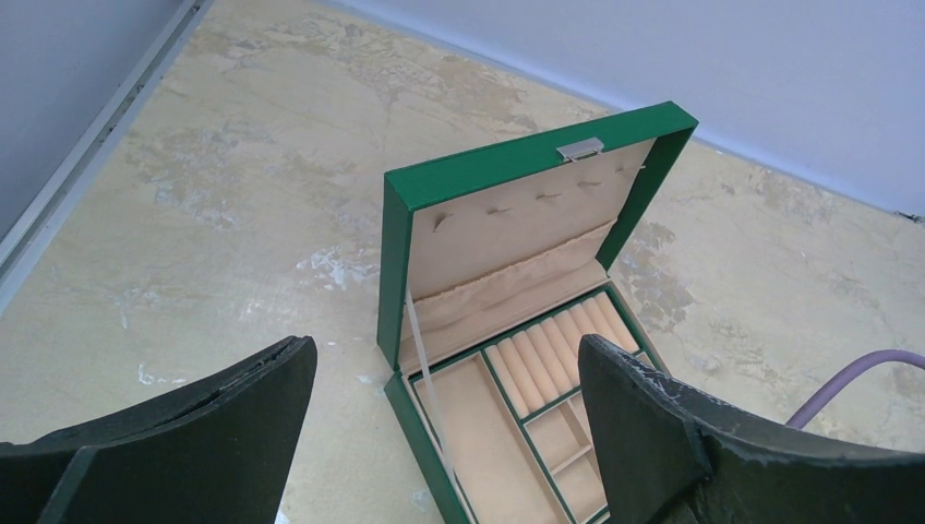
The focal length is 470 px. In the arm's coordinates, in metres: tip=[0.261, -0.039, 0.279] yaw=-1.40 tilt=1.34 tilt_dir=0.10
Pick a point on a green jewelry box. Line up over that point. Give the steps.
Green jewelry box: at (512, 215)
Spot straight below the gripper: (362, 450)
Error right in the picture ~ 0.069 m
Error up in the picture ~ 0.130 m
Picture right, in the arm's axes = (cos(yaw), sin(yaw)) = (cos(-1.40), sin(-1.40)) = (0.170, -0.985)
Picture up, in the arm's axes = (-sin(yaw), cos(yaw)) = (0.985, 0.170)
Move = error right * picture right + error up * picture up = 0.069 * (0.170, -0.985) + 0.130 * (0.985, 0.170) = (0.140, -0.046) m
New position = tip + move = (0.261, -0.039) + (0.140, -0.046) = (0.401, -0.085) m
Length of the move = sqrt(0.140**2 + (-0.046)**2) = 0.147 m
Already lined up (within 0.02 m)? 0.147 >= 0.02, so no
